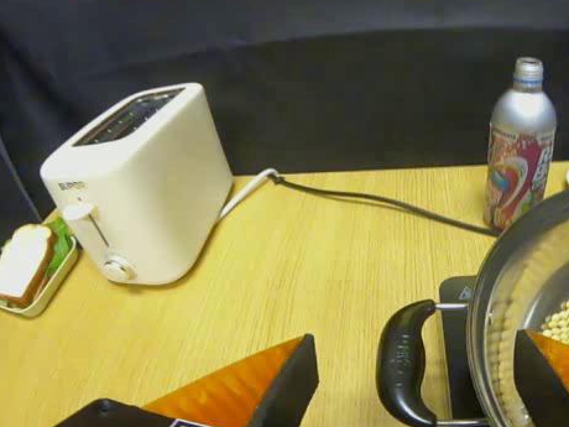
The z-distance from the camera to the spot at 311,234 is 0.412 metres.
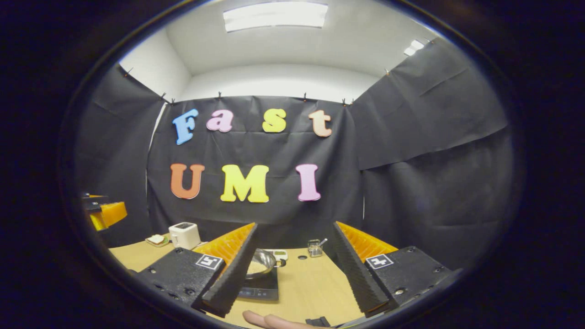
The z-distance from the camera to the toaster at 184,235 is 0.567 metres.
